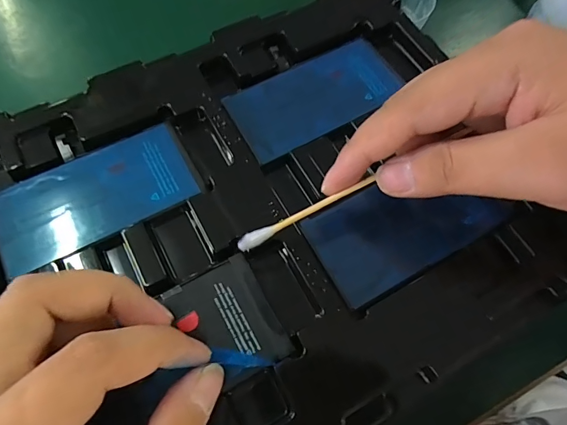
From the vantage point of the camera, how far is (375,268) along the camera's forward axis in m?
0.19

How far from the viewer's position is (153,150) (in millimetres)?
208

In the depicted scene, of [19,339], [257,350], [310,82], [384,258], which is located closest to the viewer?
[19,339]

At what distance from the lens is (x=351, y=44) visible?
0.781ft

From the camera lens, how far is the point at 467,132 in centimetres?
16.5

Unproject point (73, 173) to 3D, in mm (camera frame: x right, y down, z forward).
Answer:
(-106, -20, 203)

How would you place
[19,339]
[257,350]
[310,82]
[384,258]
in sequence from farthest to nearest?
[310,82]
[384,258]
[257,350]
[19,339]

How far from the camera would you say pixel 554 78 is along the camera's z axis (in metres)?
0.12

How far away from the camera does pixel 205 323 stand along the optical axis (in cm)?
17.4

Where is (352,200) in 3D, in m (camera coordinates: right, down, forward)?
(0.035, -0.006, 0.198)

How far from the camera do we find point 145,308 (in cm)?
14.7

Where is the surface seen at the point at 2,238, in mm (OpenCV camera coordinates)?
(-130, 12, 186)

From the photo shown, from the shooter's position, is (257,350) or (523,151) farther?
(257,350)

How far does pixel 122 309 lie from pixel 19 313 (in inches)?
1.20

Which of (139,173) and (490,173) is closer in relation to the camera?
(490,173)

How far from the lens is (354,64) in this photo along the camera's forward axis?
232mm

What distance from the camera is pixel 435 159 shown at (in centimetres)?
14.7

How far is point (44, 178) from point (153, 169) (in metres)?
0.05

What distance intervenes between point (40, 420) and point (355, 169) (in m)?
0.13

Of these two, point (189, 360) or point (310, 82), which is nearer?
point (189, 360)

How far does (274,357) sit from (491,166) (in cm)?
11.2

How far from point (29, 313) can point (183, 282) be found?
6.5 cm

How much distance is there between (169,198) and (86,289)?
0.07 metres
